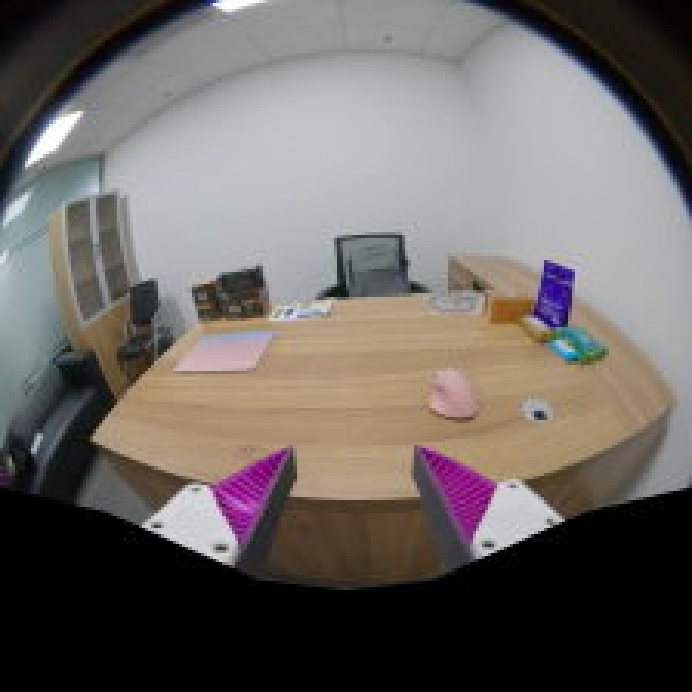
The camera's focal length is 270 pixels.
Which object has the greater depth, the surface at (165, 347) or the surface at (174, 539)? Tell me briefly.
My answer is the surface at (165, 347).

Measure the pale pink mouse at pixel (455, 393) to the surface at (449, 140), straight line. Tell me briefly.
The distance is about 2.006m.

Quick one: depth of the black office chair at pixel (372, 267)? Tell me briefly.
About 1.467m from the camera.

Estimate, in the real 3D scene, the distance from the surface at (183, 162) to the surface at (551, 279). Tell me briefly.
About 2.617m apart.

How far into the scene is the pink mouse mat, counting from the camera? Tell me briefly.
Estimated at 0.656m.

